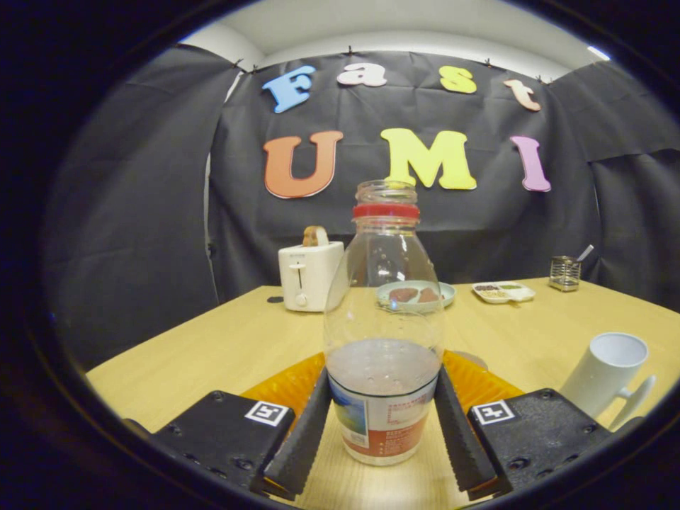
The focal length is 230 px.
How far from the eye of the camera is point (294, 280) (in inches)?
19.78

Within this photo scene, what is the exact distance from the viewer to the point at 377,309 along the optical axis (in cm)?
9.0

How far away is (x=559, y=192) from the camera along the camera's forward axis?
62.6 cm

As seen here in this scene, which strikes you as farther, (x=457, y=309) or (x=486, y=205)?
(x=486, y=205)

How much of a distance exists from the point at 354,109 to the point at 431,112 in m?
0.31

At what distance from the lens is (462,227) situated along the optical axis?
710 mm

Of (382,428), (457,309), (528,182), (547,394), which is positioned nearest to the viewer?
(547,394)

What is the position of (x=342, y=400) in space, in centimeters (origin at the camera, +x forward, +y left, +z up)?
(9.6, 0.2, -8.3)

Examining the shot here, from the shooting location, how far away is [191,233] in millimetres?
778

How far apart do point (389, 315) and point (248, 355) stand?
31.6 centimetres

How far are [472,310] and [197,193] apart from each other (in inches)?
41.18

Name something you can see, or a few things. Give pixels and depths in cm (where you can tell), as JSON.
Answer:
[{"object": "cup", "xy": [608, 372]}, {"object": "upright bottle", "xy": [383, 340], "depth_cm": 8.7}, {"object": "orange coaster", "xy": [481, 383], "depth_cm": 8.0}]

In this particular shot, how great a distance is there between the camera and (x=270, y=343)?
36.0cm

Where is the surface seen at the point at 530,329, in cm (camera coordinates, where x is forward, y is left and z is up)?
(28.4, -32.5, -15.0)

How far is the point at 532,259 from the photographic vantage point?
67.1 centimetres

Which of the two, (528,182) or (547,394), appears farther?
(528,182)

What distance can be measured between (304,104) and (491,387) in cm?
112.9

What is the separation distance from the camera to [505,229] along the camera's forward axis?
0.69 meters
